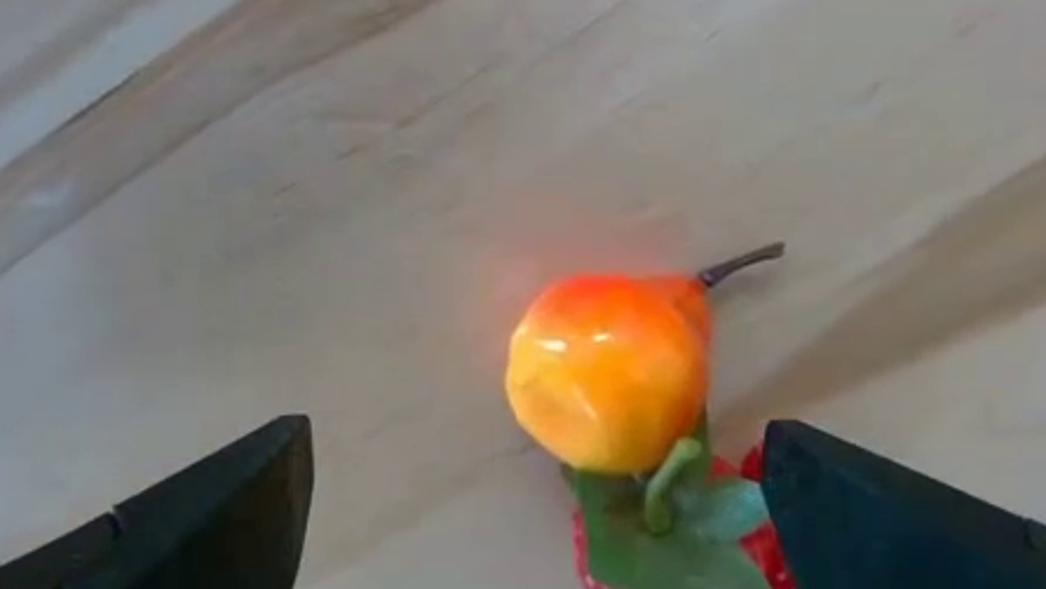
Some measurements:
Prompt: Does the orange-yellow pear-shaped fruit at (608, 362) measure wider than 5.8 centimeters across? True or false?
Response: false

